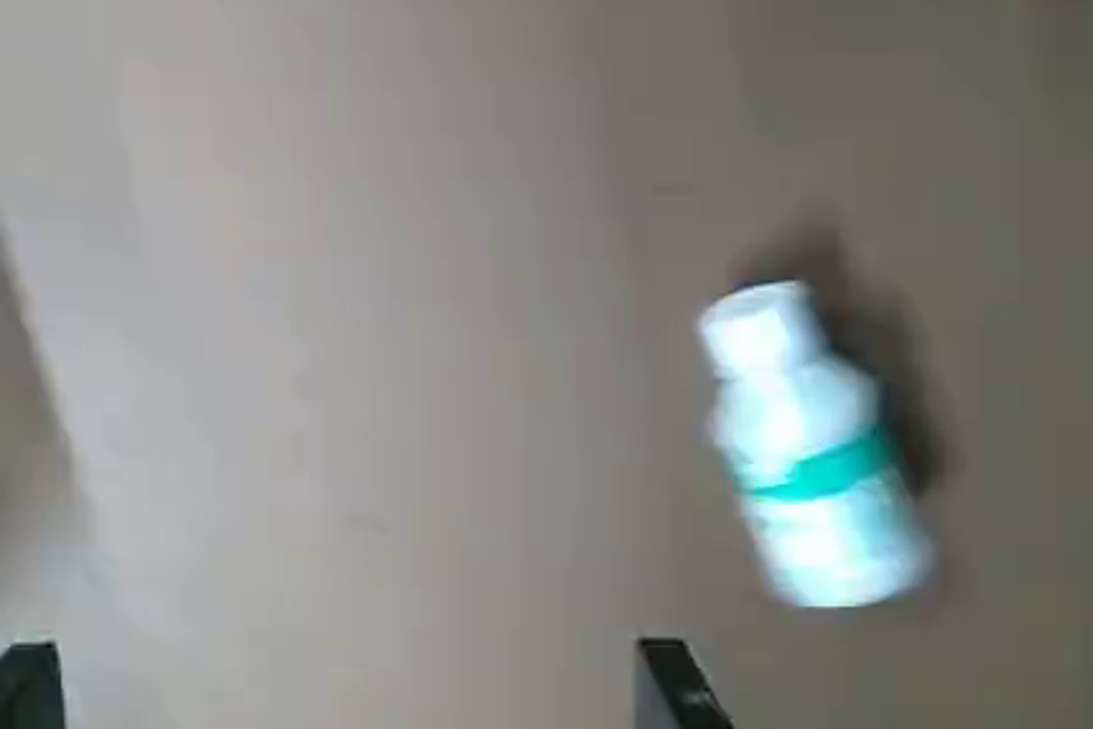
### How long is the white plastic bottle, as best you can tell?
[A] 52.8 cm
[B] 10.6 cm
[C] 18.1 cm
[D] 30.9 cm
[B]

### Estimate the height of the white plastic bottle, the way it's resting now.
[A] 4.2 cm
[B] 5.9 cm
[A]

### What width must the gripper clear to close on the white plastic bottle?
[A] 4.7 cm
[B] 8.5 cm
[A]

